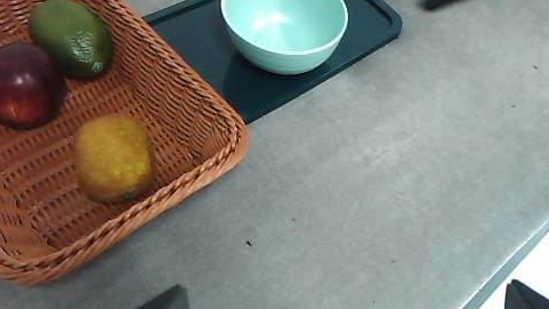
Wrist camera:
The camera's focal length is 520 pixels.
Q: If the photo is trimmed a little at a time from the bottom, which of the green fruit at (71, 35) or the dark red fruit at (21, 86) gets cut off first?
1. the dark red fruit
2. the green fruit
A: 1. the dark red fruit
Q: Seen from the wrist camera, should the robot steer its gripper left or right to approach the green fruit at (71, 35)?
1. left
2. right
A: 1. left
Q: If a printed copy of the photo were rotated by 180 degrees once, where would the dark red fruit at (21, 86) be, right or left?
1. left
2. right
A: 2. right
